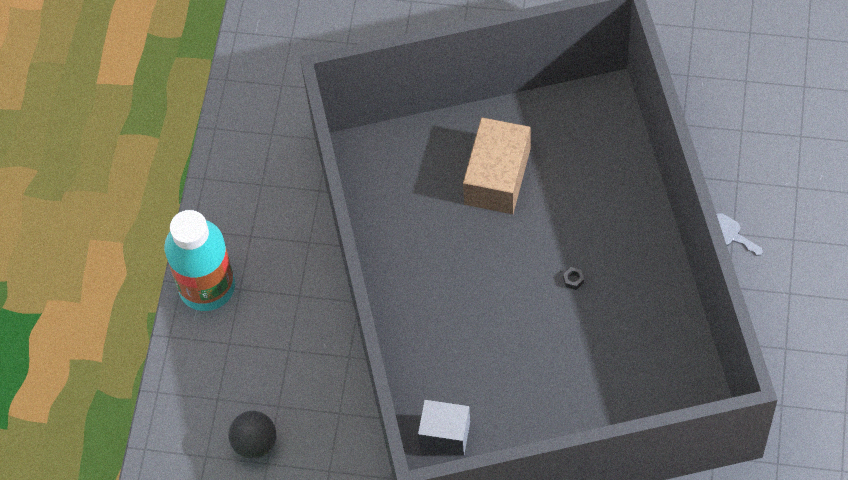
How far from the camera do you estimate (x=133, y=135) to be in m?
2.868

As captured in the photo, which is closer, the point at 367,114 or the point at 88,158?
the point at 367,114

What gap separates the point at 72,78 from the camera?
2.916m

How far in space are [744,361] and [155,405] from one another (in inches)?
19.51

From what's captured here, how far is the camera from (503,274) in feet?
5.941

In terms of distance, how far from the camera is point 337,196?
1.720m

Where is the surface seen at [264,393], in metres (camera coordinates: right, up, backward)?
(-0.135, -0.130, -1.773)

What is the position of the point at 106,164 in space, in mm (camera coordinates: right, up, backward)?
(-432, 103, -2849)

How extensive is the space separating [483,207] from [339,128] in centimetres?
15.3

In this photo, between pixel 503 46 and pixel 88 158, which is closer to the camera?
pixel 503 46

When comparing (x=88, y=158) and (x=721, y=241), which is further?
(x=88, y=158)

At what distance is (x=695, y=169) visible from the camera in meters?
1.716

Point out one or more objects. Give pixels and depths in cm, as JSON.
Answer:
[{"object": "ball", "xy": [252, 434], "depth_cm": 171.4}, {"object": "box", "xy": [496, 165], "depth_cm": 181.5}]

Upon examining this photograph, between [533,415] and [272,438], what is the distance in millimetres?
218

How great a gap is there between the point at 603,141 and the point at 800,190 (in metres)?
0.178

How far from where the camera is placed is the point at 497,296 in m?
1.801

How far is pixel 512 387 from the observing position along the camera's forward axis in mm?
1761

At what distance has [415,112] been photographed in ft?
6.191
